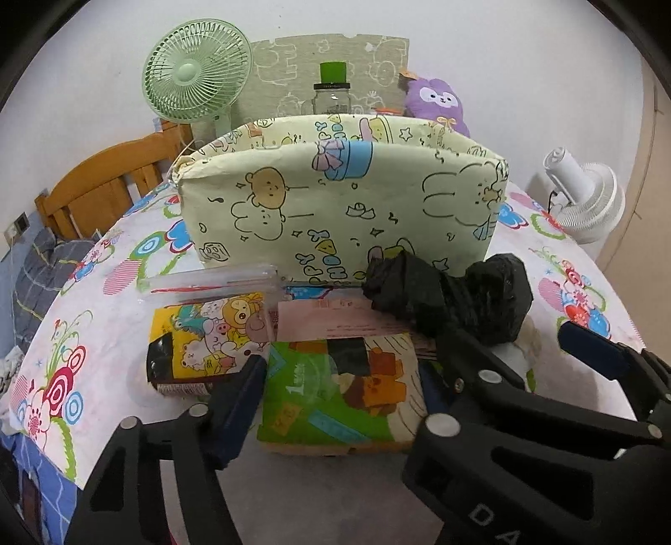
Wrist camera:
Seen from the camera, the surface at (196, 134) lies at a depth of 0.52 m.
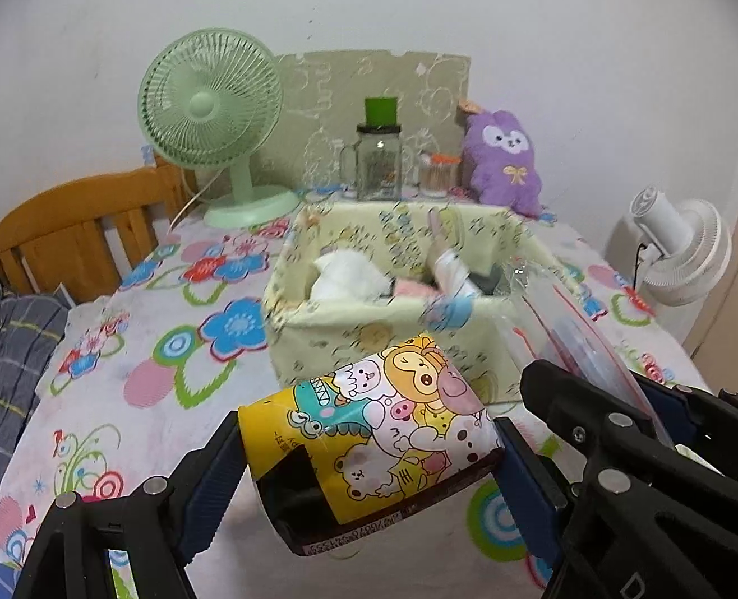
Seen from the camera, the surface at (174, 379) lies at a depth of 0.26 m.
